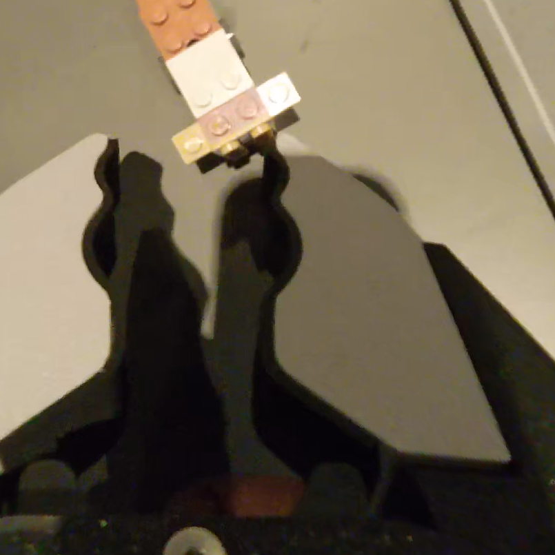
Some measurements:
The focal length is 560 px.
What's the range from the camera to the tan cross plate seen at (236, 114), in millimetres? 126 mm
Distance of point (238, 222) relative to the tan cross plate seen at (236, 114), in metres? 0.037 m
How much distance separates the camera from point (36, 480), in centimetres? 6.0 cm
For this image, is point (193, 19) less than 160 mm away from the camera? yes
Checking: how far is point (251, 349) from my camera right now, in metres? 0.152 m
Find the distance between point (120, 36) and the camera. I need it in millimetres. 167 mm
